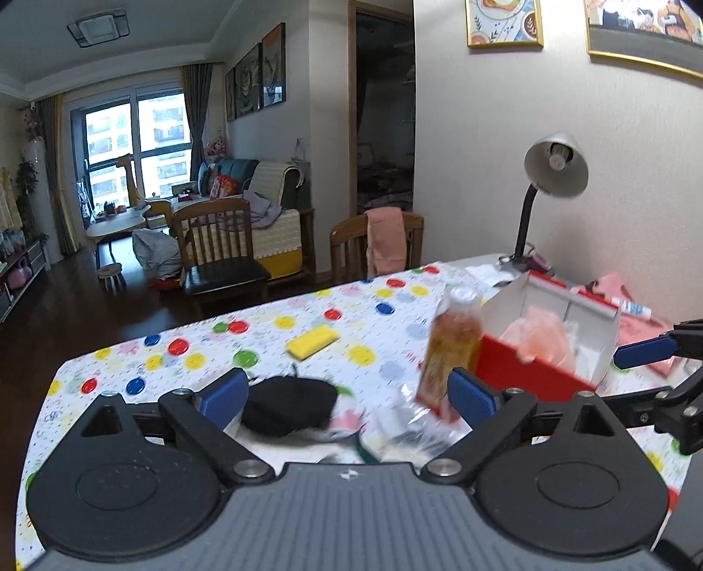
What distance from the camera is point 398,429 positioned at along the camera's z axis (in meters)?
0.363

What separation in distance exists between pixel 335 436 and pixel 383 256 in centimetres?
96.8

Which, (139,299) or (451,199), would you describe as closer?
(451,199)

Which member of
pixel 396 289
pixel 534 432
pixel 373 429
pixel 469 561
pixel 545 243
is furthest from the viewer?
pixel 545 243

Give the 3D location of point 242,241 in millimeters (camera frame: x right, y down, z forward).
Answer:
(-608, -286, 1807)

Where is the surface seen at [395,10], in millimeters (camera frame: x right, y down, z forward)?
(343, -2089, 1763)

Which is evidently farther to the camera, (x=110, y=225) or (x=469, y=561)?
(x=110, y=225)

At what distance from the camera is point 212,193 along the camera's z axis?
3.187 metres

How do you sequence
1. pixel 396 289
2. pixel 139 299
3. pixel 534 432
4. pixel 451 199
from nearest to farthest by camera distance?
pixel 534 432 → pixel 396 289 → pixel 451 199 → pixel 139 299

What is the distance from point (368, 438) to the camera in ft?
1.236

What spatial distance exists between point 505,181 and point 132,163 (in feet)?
14.984

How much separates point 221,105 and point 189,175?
3.566 ft

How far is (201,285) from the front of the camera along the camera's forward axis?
1.490 metres

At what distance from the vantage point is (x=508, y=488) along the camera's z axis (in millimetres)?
45

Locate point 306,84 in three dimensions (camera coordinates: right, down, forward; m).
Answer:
(-0.277, -1.339, 1.810)

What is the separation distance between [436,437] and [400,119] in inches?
152.90

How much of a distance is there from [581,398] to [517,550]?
6.9 cm

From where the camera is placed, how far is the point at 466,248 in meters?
1.152

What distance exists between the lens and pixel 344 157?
2119 mm

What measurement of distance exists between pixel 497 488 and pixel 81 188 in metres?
5.081

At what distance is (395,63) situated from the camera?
3.088 m

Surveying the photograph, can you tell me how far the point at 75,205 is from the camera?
3192 millimetres

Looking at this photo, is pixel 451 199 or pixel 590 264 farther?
pixel 451 199
